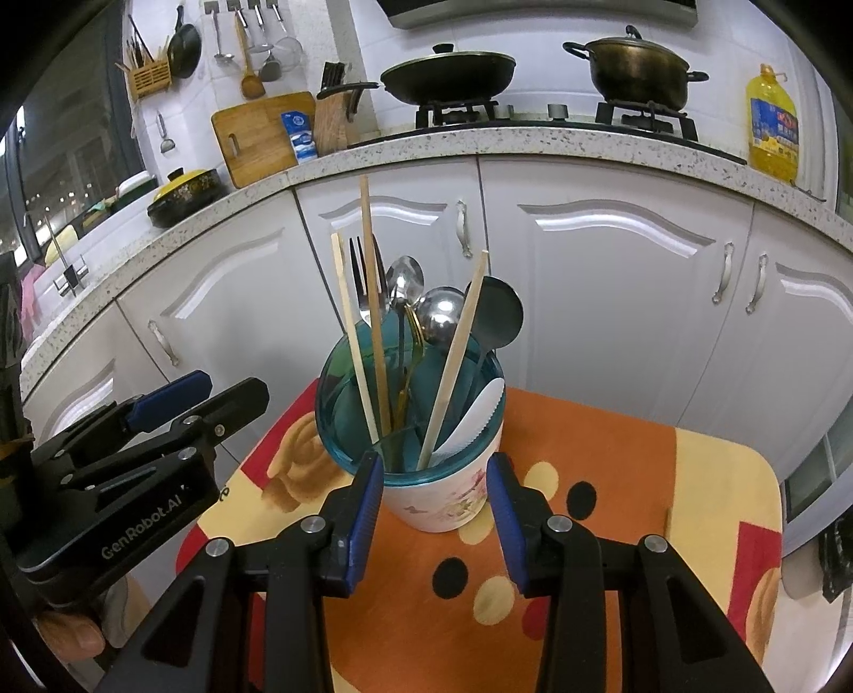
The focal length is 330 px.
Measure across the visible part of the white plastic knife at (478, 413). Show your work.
True span ≈ 5.5 cm
Edges: (441, 461), (504, 382)
Apparent span = √((504 − 441)² + (461 − 382)²) = 101 px
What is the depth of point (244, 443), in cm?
69.6
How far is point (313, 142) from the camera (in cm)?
81.1
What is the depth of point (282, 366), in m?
0.764
